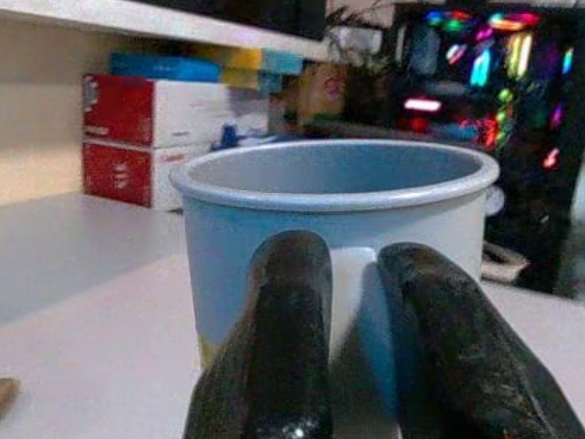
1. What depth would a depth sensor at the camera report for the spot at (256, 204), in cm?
Around 11.1cm
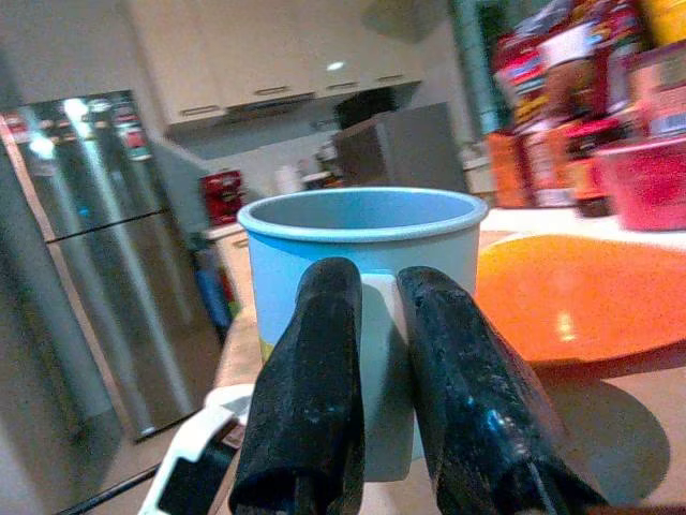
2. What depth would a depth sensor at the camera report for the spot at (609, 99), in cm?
Around 50.4cm
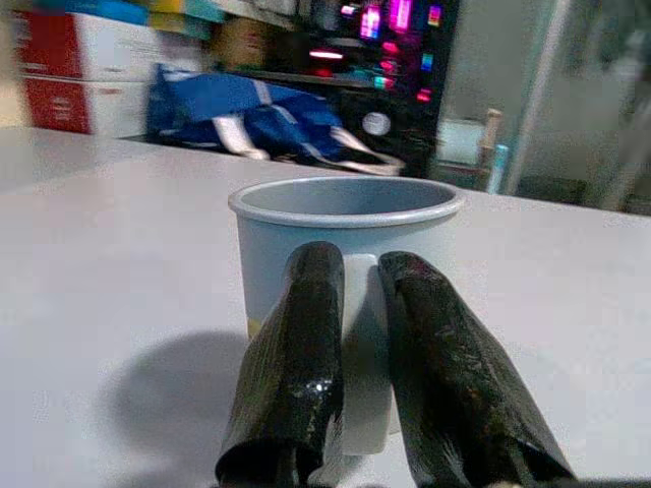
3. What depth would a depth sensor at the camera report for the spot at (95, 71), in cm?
Around 69.8cm
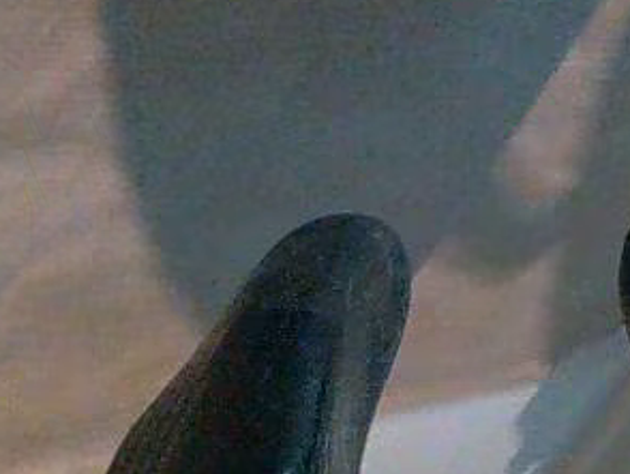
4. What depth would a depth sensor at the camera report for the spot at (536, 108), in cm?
Around 18.7cm
